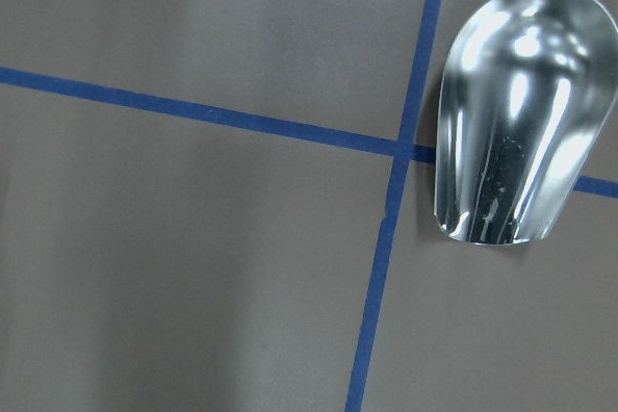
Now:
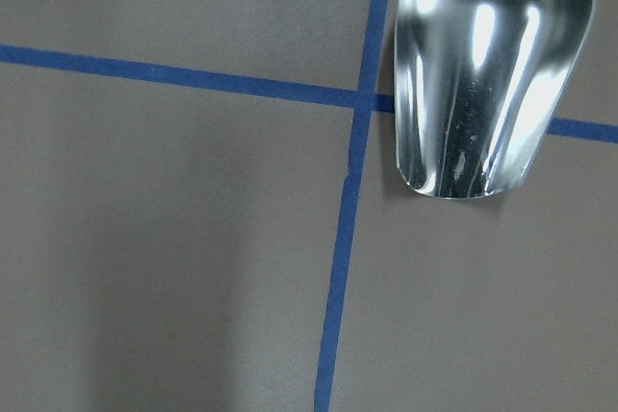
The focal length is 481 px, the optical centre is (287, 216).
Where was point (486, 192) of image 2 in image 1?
[514, 240]
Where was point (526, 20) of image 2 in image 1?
[558, 88]
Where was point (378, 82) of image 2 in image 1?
[416, 134]
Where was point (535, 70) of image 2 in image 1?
[564, 132]
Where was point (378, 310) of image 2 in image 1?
[407, 346]
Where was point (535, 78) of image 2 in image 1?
[564, 140]
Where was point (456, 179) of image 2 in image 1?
[486, 226]
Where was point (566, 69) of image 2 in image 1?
[593, 133]
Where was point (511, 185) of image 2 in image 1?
[537, 235]
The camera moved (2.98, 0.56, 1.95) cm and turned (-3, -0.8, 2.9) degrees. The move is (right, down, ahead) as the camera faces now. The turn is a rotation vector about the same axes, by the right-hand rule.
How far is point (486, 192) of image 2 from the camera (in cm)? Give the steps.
In image 1: (514, 240)
Lens distortion: small
With the camera's turn undone = (514, 240) rotated by (3, 0.8, -2.9) degrees = (522, 203)
Disparity in x = 522 - 486 = 36 px
Pixels from centre = 522 - 287 = 235 px
Depth = (focal length * move right - pixels from centre * move ahead) / disparity = (481 * 2.98 - 235 * 1.95) / 36 = (1433.38 - 458.25) / 36 = 975.13 / 36 = 27.1 cm
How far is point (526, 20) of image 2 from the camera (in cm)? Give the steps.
In image 1: (558, 88)
Lens distortion: small
With the camera's turn undone = (558, 88) rotated by (3, 0.8, -2.9) degrees = (564, 45)
Disparity in x = 564 - 526 = 38 px
Pixels from centre = 564 - 287 = 277 px
Depth = (focal length * move right - pixels from centre * move ahead) / disparity = (481 * 2.98 - 277 * 1.95) / 38 = (1433.38 - 540.15) / 38 = 893.23 / 38 = 23.5 cm
